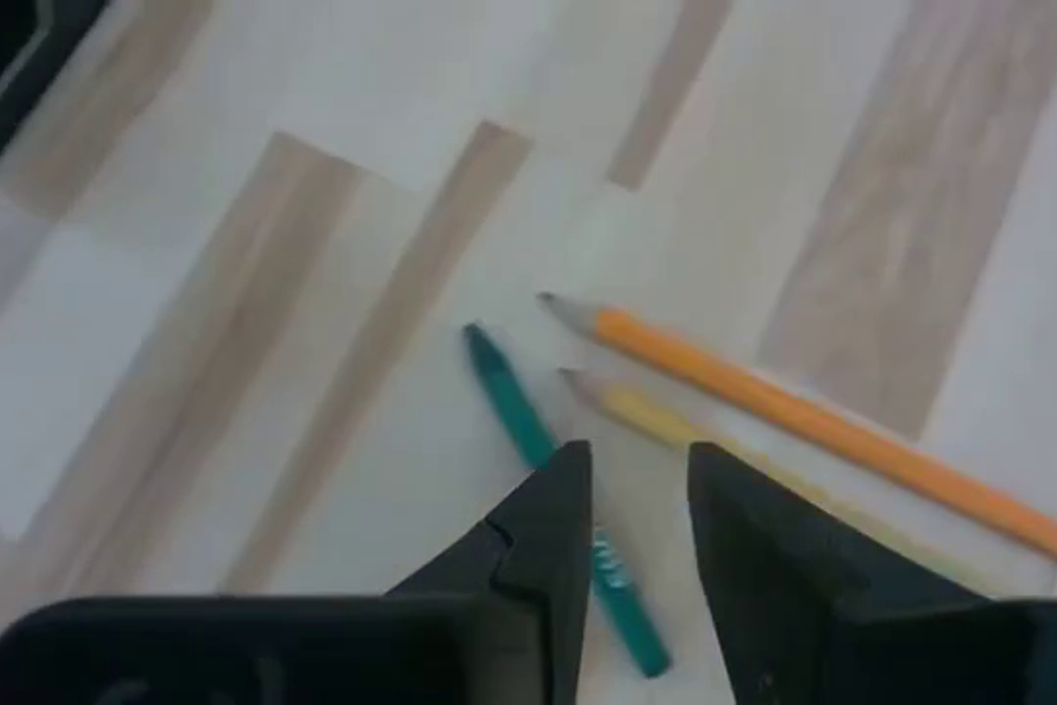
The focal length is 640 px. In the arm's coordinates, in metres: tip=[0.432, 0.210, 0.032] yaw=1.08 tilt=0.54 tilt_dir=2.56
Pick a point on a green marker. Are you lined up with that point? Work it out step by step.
Green marker: at (521, 420)
Going straight down, the gripper lands at: (613, 466)
Error right in the image ≈ -0.023 m
Error up in the image ≈ 0.011 m
Image right, in the arm's axes = (cos(yaw), sin(yaw)) = (cos(1.08), sin(1.08)) = (0.471, 0.882)
Image up, in the arm's axes = (-sin(yaw), cos(yaw)) = (-0.882, 0.471)
Move = error right × image right + error up × image up = -0.023 × (0.471, 0.882) + 0.011 × (-0.882, 0.471) = (-0.021, -0.015) m
Goal = tip + move = (0.432, 0.210) + (-0.021, -0.015) = (0.411, 0.195) m
Length of the move = √((-0.021)² + (-0.015)²) = 0.026 m
Lined up (within 0.02 m)? 0.026 ≥ 0.02, so no
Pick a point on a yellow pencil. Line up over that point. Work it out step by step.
Yellow pencil: at (615, 400)
Going straight down, the gripper lands at: (613, 466)
Error right in the image ≈ 0.000 m
Error up in the image ≈ 0.016 m
Image right, in the arm's axes = (cos(yaw), sin(yaw)) = (cos(1.08), sin(1.08)) = (0.471, 0.882)
Image up, in the arm's axes = (-sin(yaw), cos(yaw)) = (-0.882, 0.471)
Move = error right × image right + error up × image up = 0.000 × (0.471, 0.882) + 0.016 × (-0.882, 0.471) = (-0.014, 0.008) m
Goal = tip + move = (0.432, 0.210) + (-0.014, 0.008) = (0.418, 0.218) m
Length of the move = √((-0.014)² + 0.008²) = 0.016 m
Lined up already (within 0.02 m)? 0.016 < 0.02, so yes
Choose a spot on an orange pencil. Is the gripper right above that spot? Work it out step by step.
Orange pencil: at (607, 324)
Going straight down, the gripper lands at: (613, 466)
Error right in the image ≈ -0.001 m
Error up in the image ≈ 0.034 m
Image right, in the arm's axes = (cos(yaw), sin(yaw)) = (cos(1.08), sin(1.08)) = (0.471, 0.882)
Image up, in the arm's axes = (-sin(yaw), cos(yaw)) = (-0.882, 0.471)
Move = error right × image right + error up × image up = -0.001 × (0.471, 0.882) + 0.034 × (-0.882, 0.471) = (-0.030, 0.015) m
Goal = tip + move = (0.432, 0.210) + (-0.030, 0.015) = (0.402, 0.225) m
Length of the move = √((-0.030)² + 0.015²) = 0.034 m
Lined up (within 0.02 m)? 0.034 ≥ 0.02, so no
